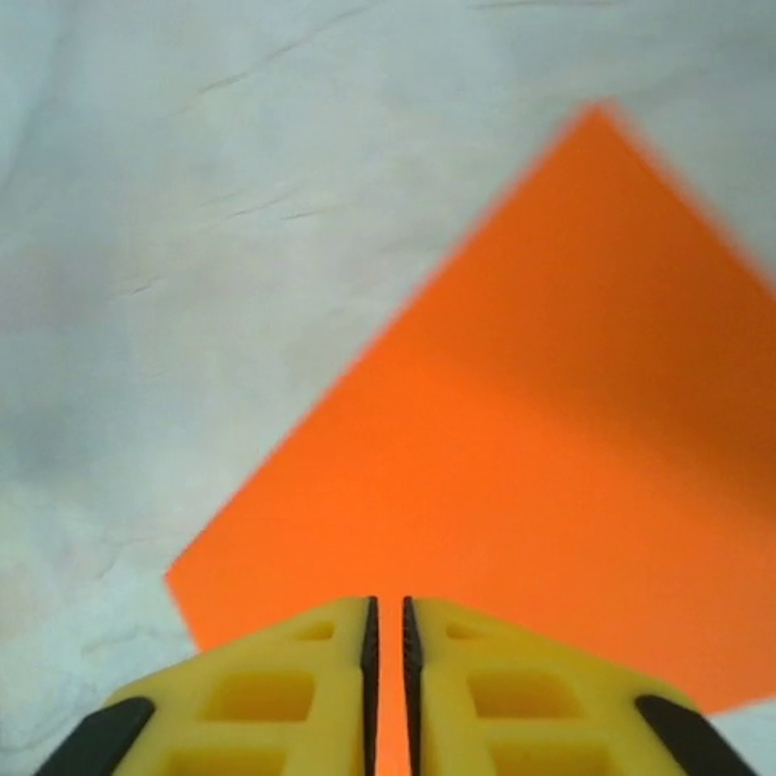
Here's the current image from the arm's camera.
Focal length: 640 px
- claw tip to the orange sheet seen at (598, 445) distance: 0.053 meters
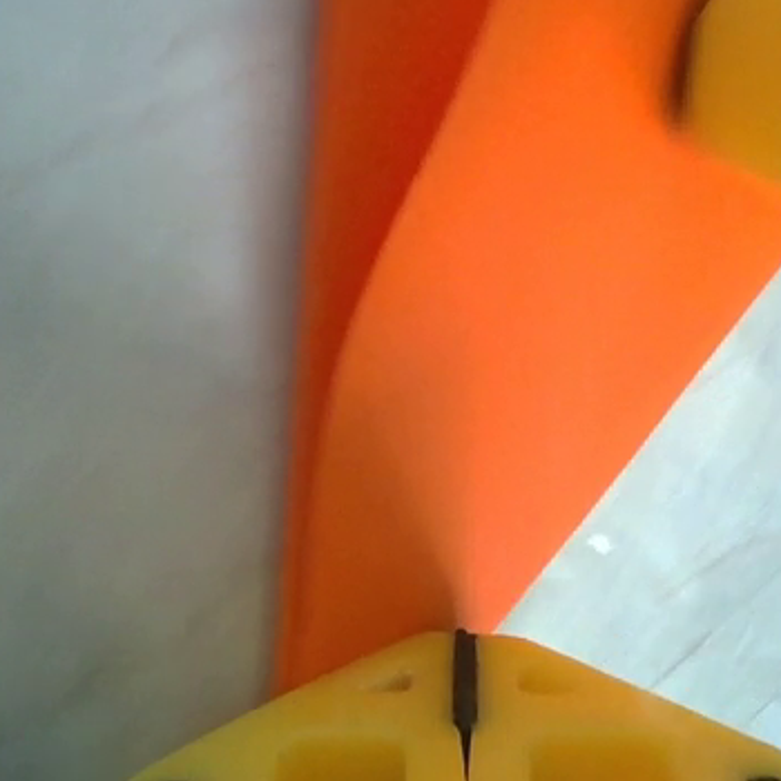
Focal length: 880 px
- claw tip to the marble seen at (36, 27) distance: 0.073 meters
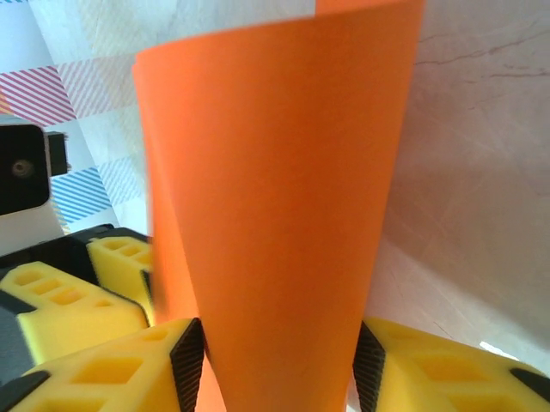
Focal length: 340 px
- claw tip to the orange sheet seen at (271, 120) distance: 0.062 meters
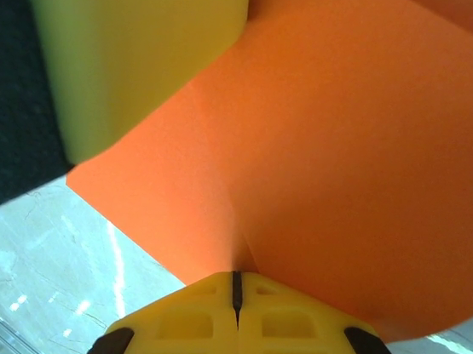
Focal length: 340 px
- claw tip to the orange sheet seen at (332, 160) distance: 0.050 meters
